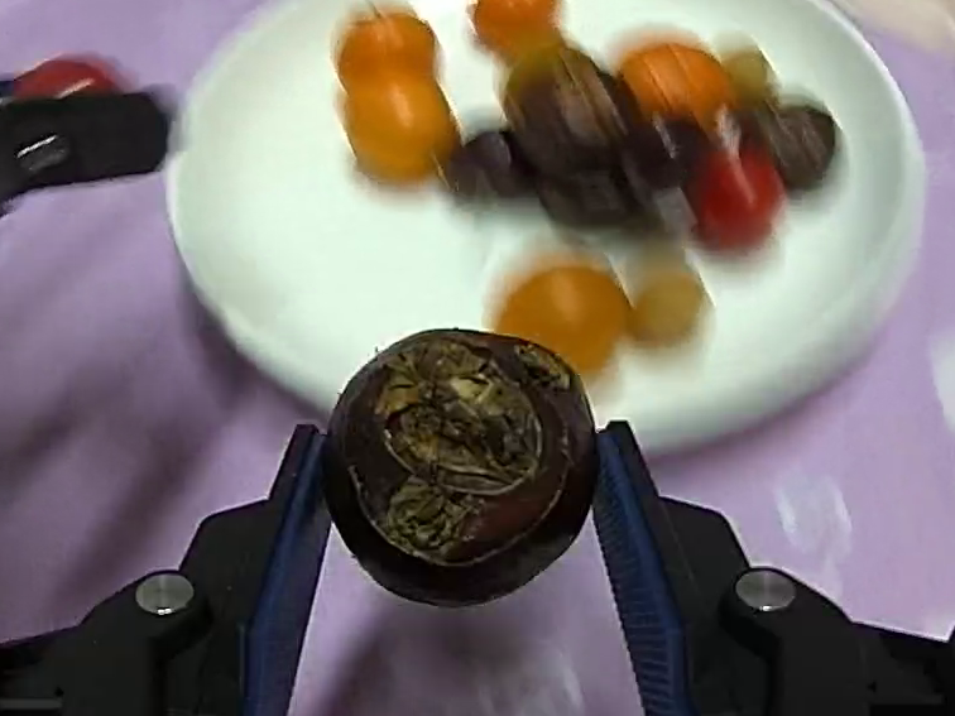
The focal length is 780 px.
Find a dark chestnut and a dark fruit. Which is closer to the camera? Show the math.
Dark chestnut: at (461, 452), depth ≈ 10.5 cm
Dark fruit: at (797, 133), depth ≈ 23.9 cm
Compare the depths: 10.5 < 23.9
Answer: dark chestnut
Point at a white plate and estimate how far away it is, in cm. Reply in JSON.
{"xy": [313, 264], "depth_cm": 25.3}
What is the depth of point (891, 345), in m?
0.216
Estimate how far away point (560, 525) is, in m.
0.106
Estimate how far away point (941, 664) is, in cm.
6.4
